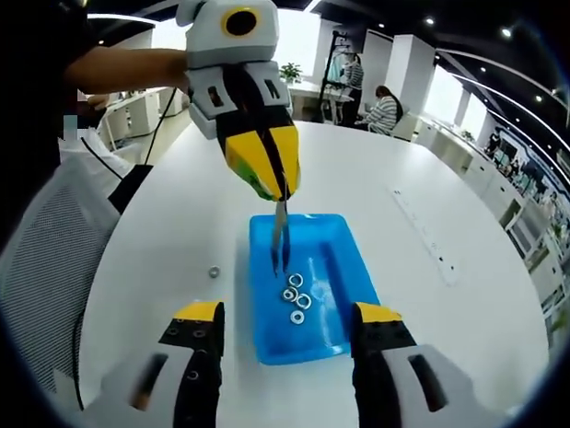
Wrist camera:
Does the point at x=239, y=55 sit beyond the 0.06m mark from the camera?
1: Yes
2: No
1
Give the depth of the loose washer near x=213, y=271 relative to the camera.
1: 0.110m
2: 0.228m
2
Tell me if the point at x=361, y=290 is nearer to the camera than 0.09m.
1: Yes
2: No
2
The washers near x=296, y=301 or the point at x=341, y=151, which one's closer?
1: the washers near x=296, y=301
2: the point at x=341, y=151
1
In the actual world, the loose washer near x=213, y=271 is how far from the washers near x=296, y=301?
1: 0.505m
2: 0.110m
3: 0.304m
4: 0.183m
2
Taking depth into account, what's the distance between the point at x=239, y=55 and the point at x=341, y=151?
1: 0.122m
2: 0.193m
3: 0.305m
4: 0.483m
4
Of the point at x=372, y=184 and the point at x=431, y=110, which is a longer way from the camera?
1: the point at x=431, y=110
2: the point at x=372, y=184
1
